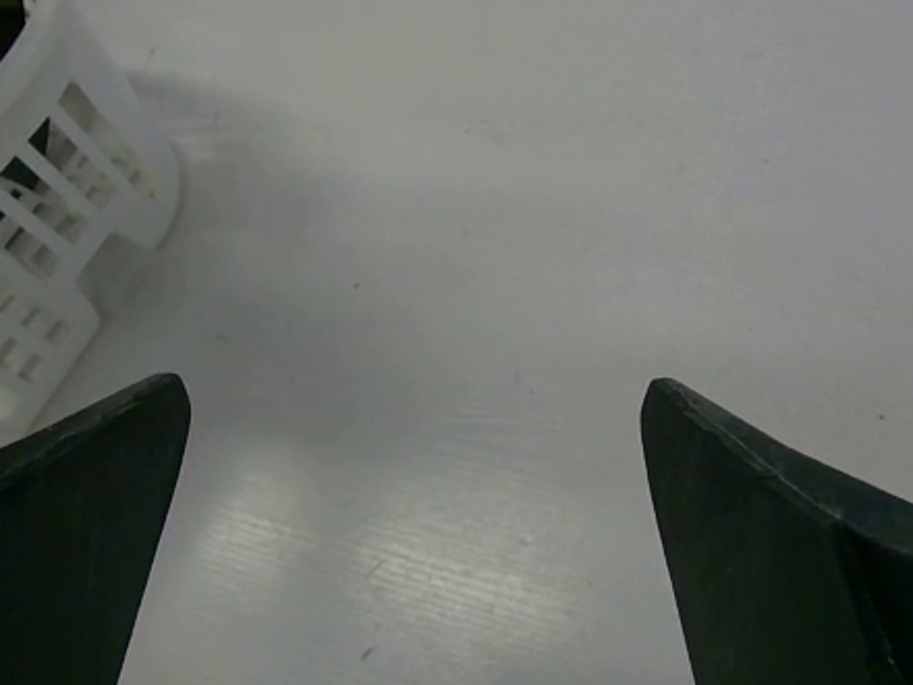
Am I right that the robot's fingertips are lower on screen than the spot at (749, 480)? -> no
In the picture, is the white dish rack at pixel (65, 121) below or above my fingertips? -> above
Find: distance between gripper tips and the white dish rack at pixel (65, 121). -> 29.0 centimeters
